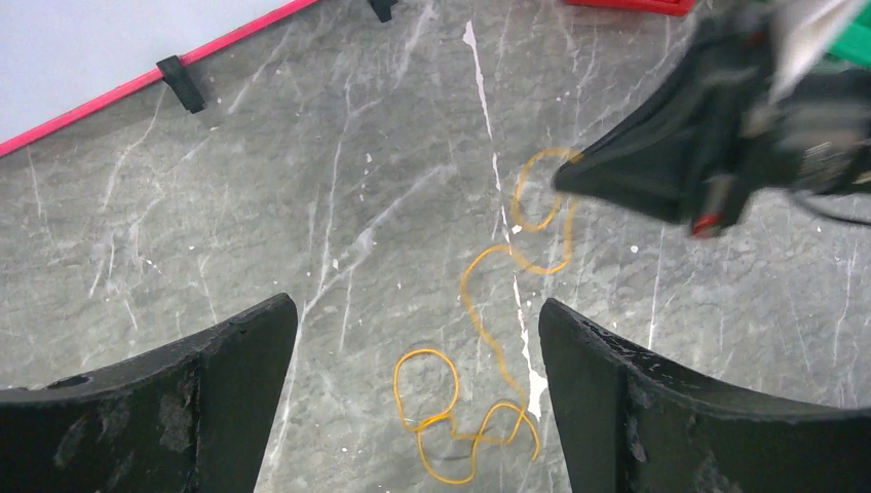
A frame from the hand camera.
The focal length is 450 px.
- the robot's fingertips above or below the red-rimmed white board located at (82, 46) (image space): below
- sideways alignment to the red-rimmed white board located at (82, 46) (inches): left 8
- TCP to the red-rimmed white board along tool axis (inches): 7
